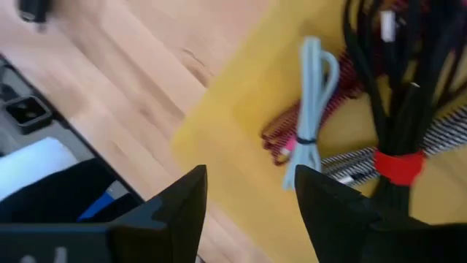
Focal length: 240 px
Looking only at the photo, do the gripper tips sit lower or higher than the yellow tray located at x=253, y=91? Lower
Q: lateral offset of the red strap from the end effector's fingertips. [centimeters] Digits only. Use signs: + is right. 8.1
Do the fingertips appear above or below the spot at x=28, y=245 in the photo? Above
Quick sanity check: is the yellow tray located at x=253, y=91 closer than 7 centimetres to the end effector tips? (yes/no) No
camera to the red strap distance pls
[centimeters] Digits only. 12.8
